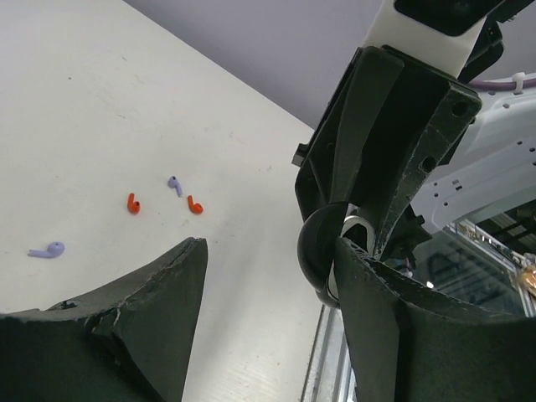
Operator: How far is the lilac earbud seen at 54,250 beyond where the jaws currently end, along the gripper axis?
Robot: I'd say 10.4 centimeters.
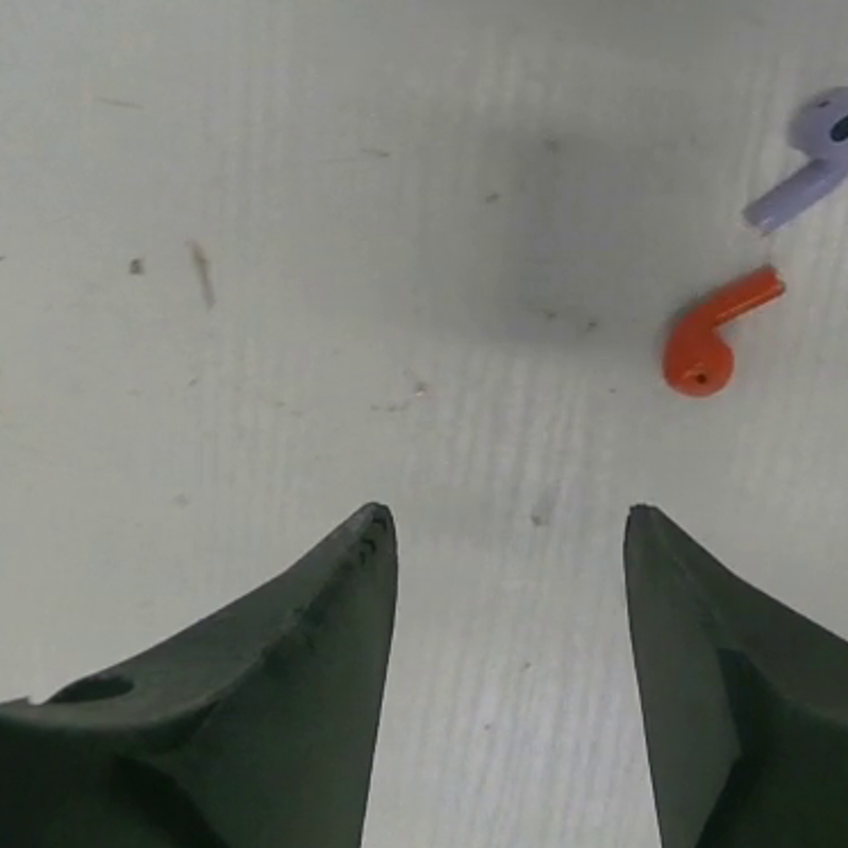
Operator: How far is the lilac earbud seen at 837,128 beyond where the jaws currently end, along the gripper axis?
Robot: I'd say 6.6 centimeters.
